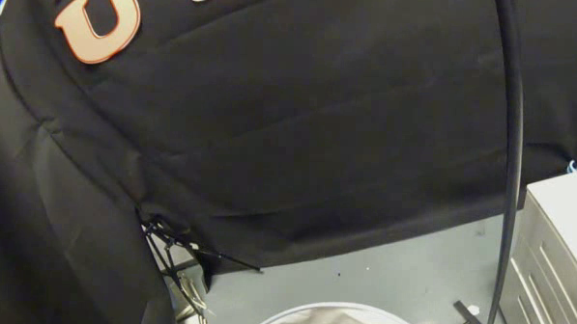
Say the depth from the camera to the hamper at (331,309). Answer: 50.0 centimeters.
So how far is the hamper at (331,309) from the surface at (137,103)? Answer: 83.9 centimeters.
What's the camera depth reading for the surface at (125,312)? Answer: 90.2 centimeters.
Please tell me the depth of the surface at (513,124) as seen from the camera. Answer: 27.8 centimeters.
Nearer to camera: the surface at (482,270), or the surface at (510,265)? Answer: The surface at (510,265).
